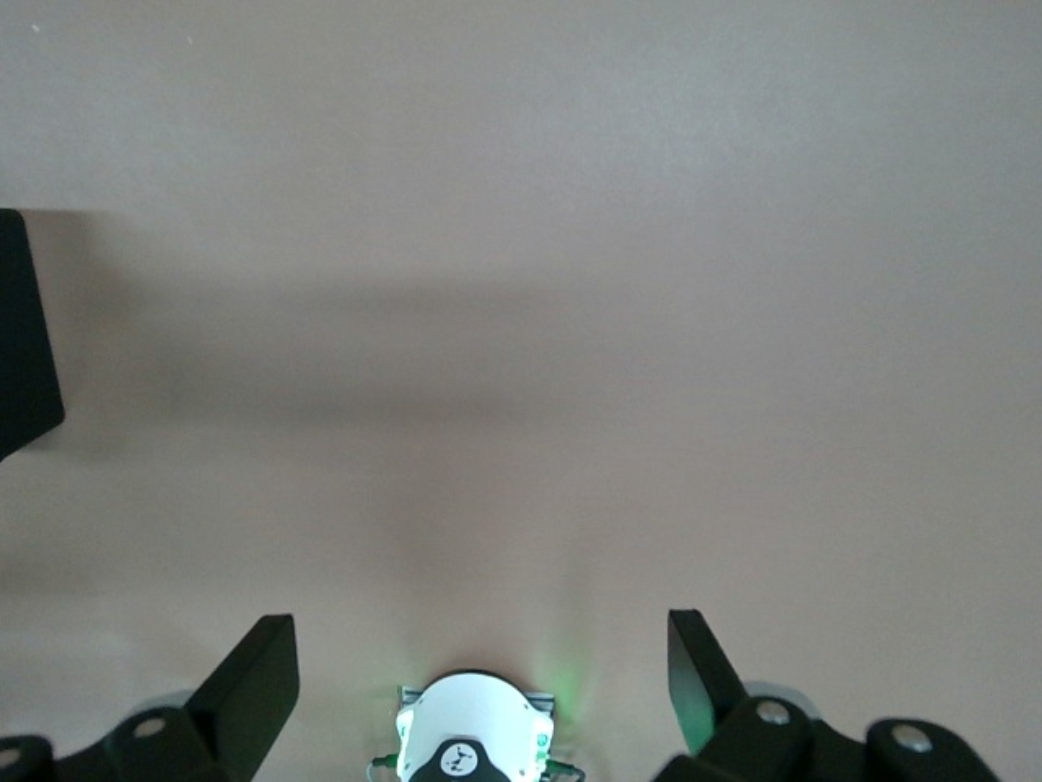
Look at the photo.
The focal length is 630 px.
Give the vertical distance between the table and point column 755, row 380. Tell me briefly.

It's 0.0cm up.

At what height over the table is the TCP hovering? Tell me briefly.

The drop is 46.1cm.

